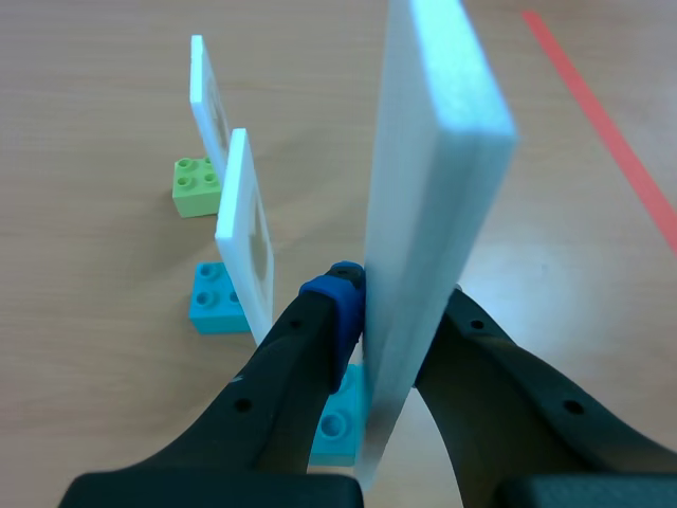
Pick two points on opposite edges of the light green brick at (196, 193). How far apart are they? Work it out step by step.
Real span ≈ 3.4 cm
Endpoints: (196, 159), (196, 216)
Apparent span = 216 - 159 = 57 px
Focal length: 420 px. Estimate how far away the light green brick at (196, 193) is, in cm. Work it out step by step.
Distance = focal length · real span / apparent span = 420 · 3.4 / 57 = 25.1 cm
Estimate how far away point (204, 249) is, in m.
0.239
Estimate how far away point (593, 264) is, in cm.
24.5
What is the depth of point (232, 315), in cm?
19.7
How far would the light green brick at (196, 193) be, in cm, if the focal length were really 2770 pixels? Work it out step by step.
Distance = focal length · real span / apparent span = 2770 · 3.4 / 57 = 165.2 cm
